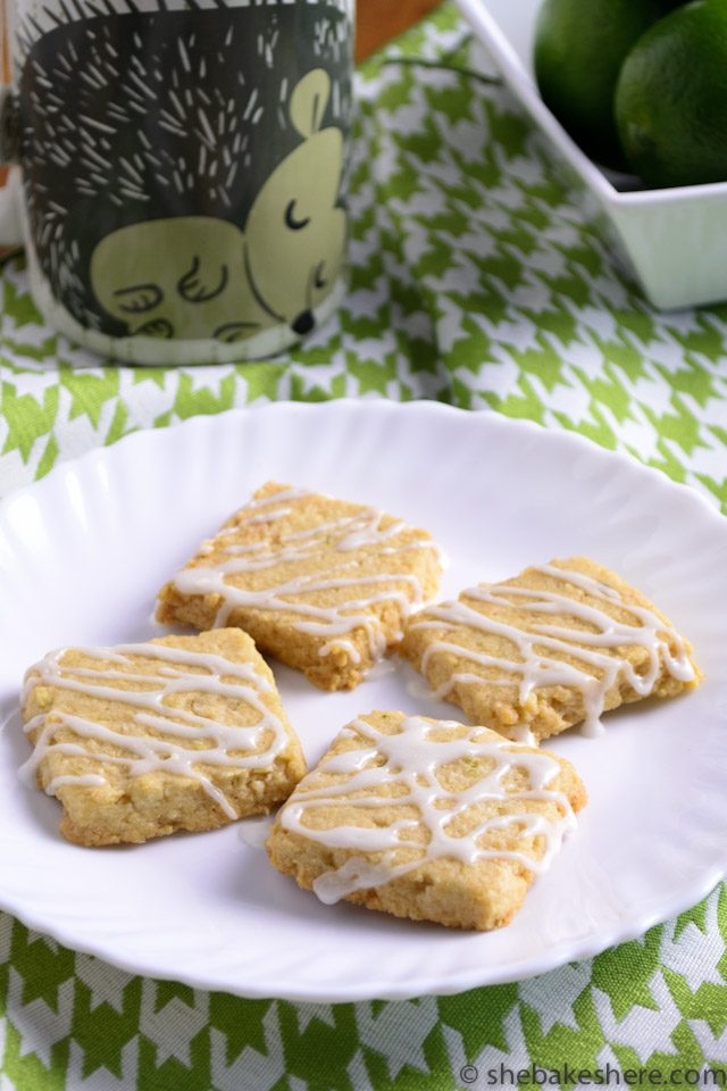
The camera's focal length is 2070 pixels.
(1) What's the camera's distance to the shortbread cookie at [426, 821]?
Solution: ~386 mm
